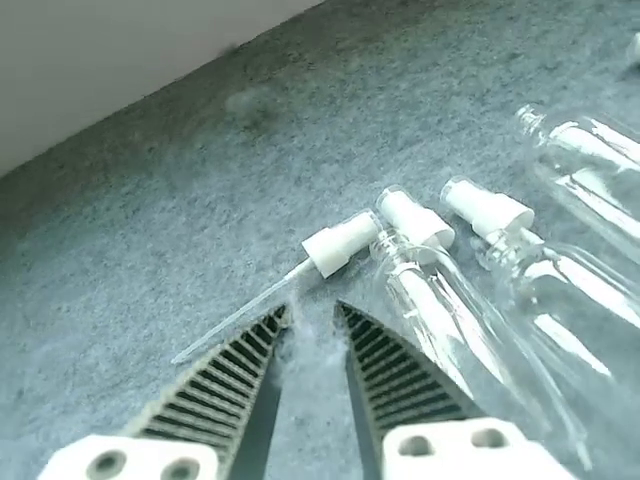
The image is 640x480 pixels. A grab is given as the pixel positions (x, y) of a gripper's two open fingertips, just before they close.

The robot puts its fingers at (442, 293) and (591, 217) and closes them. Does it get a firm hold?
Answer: No

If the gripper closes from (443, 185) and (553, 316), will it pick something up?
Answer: Yes

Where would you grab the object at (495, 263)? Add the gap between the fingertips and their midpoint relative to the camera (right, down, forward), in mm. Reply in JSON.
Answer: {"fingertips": [[471, 279], [549, 213]], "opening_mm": 48, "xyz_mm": [88, 4, 209]}

